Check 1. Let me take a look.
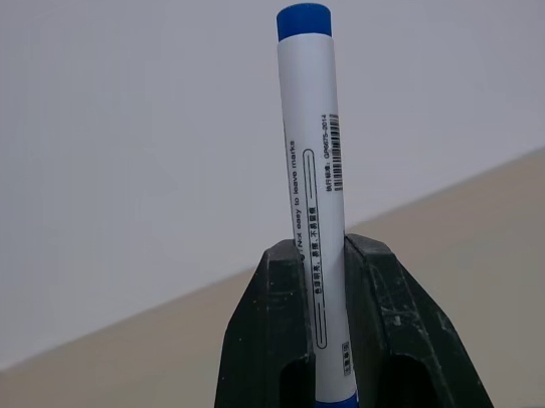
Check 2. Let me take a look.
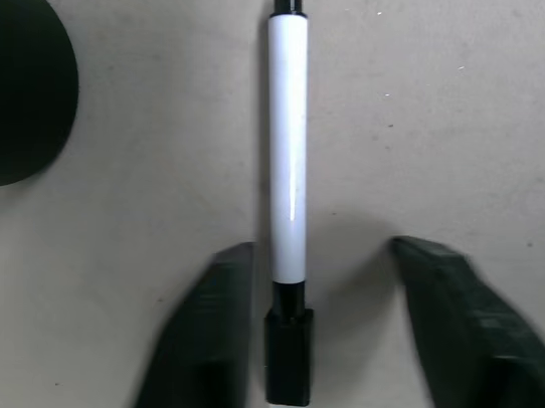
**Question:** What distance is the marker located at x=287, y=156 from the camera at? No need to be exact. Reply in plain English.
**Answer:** Relative to the camera, the marker located at x=287, y=156 sits at a depth of 10 cm.

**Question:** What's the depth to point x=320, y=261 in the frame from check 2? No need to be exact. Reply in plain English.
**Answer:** The depth of point x=320, y=261 in the frame from check 2 is 11 cm.

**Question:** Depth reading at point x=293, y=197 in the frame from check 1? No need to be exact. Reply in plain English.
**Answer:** Point x=293, y=197 in the frame from check 1 sits 9 cm from the camera.

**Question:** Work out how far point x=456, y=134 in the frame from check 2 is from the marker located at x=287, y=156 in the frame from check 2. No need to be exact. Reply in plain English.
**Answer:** In the real scene, point x=456, y=134 in the frame from check 2 and the marker located at x=287, y=156 in the frame from check 2 are separated by 4 cm, point to point.

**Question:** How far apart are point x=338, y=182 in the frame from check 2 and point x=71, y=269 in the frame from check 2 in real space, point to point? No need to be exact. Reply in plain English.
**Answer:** Between point x=338, y=182 in the frame from check 2 and point x=71, y=269 in the frame from check 2, the distance is 9 cm.

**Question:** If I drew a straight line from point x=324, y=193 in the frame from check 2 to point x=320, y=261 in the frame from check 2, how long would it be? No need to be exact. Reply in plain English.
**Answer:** The straight-line distance between point x=324, y=193 in the frame from check 2 and point x=320, y=261 in the frame from check 2 is 2 cm.

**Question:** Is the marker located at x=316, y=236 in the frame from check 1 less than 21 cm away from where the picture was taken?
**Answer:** Yes.

